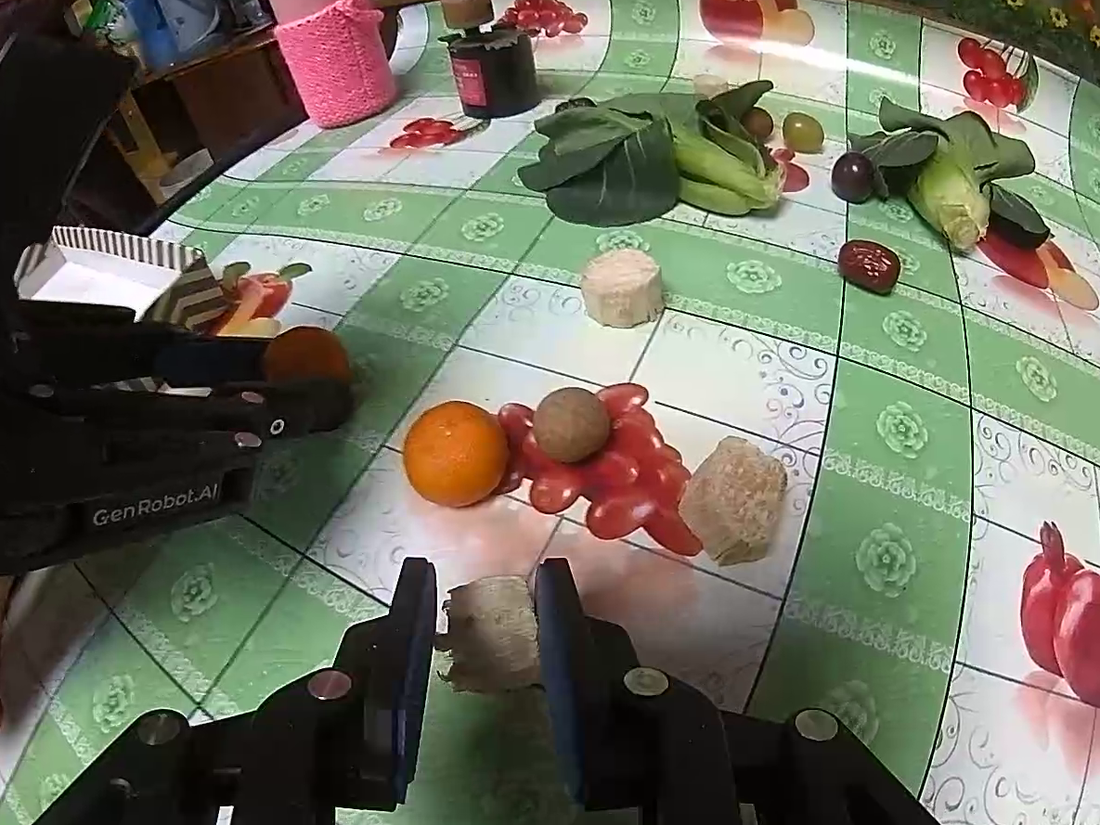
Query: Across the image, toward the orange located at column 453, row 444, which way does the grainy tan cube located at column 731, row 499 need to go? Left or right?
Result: left
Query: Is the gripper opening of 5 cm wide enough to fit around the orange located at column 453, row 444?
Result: yep
